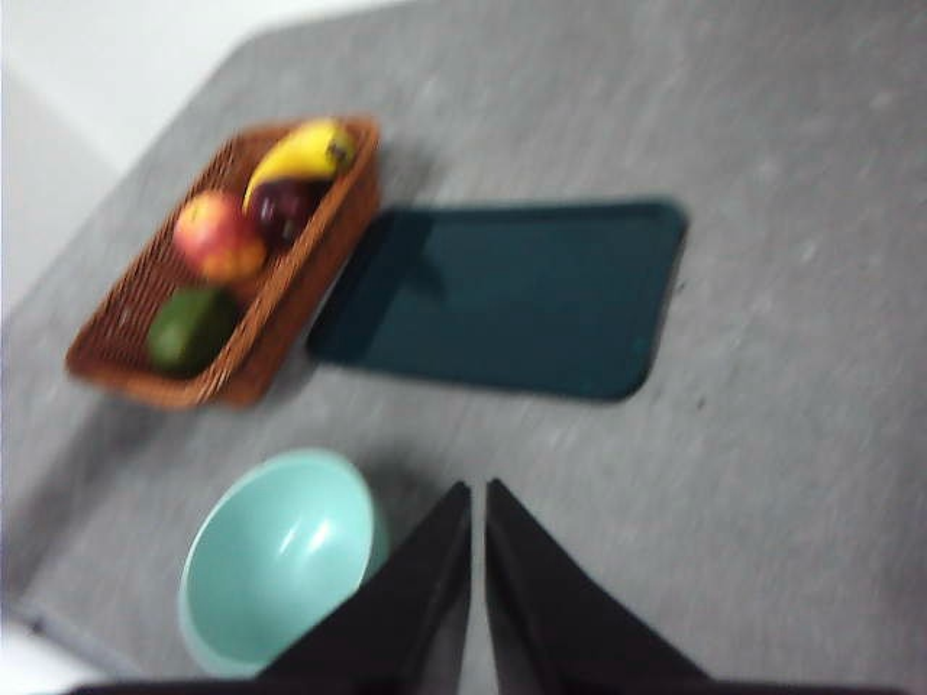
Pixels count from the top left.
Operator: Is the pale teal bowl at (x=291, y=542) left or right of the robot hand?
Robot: left
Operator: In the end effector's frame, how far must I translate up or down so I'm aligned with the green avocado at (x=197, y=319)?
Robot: The gripper should go 3.7 inches down.
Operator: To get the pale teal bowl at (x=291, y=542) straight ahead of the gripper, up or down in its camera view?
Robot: Camera frame says down.
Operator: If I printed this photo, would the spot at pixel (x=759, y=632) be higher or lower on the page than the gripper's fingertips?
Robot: The spot at pixel (x=759, y=632) is lower in the photo.
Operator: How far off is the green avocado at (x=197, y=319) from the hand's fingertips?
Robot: Roughly 17.6 inches.
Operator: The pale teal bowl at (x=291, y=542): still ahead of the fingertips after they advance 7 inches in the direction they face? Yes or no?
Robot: yes
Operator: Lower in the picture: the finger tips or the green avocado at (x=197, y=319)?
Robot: The finger tips are lower in the picture.
